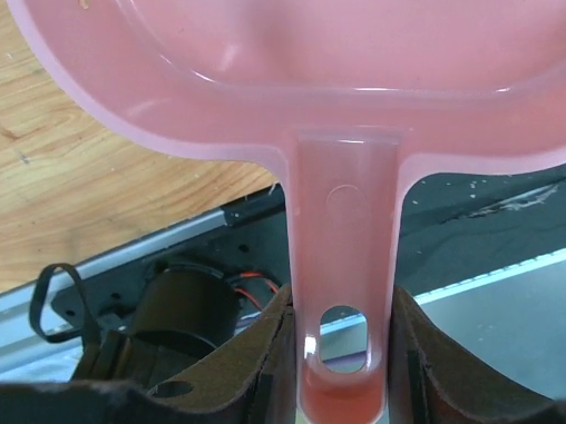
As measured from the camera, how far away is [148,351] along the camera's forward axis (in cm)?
23.1

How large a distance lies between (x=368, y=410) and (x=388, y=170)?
0.216 ft

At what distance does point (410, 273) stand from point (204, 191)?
0.468 feet

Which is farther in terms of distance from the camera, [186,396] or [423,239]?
[423,239]

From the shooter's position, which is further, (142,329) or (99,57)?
(142,329)

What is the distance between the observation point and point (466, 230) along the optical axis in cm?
29.1

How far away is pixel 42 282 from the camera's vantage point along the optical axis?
339mm

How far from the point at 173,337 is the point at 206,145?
0.190 meters

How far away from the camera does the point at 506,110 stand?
0.351ft

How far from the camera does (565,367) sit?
0.365 meters

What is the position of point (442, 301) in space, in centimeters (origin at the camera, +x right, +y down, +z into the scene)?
(11.4, 6.4, 33.1)

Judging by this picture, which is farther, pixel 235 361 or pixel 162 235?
pixel 162 235

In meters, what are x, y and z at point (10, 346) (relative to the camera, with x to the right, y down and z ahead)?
(-0.206, 0.104, 0.393)

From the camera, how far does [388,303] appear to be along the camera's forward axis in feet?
0.388

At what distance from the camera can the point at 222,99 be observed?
0.123 m

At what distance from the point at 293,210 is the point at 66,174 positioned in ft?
0.746

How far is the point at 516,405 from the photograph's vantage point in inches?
2.42

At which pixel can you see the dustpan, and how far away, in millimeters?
(342,232), 112 millimeters
